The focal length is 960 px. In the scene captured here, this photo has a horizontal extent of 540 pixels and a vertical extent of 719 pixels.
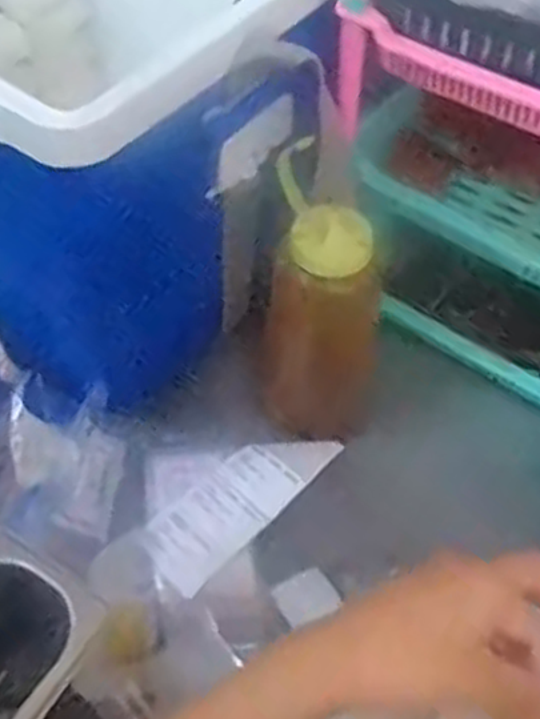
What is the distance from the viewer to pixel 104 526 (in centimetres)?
75.7

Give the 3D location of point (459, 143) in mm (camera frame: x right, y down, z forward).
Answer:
(152, -175, 776)

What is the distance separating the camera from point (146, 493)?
77.9cm

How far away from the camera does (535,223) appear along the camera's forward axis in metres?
0.77

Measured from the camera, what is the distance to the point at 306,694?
0.44m

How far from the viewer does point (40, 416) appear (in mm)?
772

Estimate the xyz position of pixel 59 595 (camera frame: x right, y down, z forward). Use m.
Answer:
(-0.134, 0.145, 0.633)

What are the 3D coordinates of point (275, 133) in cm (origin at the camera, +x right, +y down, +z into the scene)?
(0.5, -16.6, 69.7)

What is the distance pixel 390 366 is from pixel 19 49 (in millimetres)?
444

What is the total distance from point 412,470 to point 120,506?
236mm

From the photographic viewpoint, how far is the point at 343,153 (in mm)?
710

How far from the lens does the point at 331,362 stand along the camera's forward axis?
0.79 m

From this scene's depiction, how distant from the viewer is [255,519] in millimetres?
770

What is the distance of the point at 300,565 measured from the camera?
791mm
